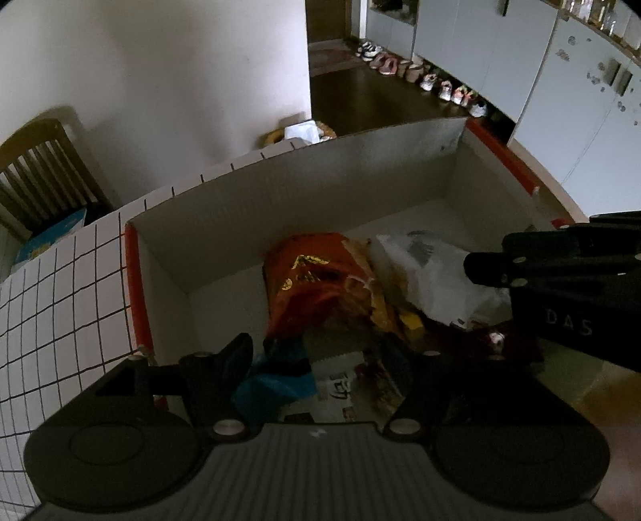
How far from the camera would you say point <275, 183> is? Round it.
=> About 20 centimeters.
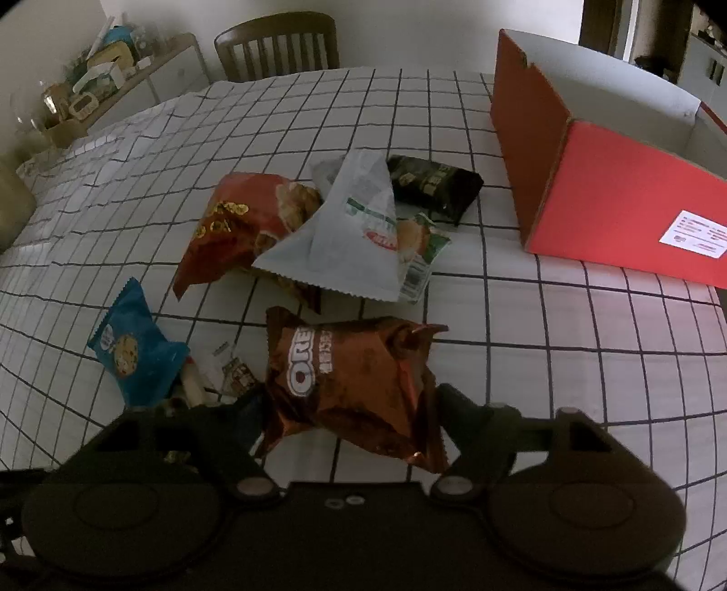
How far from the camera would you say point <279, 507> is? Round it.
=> About 5 centimeters.
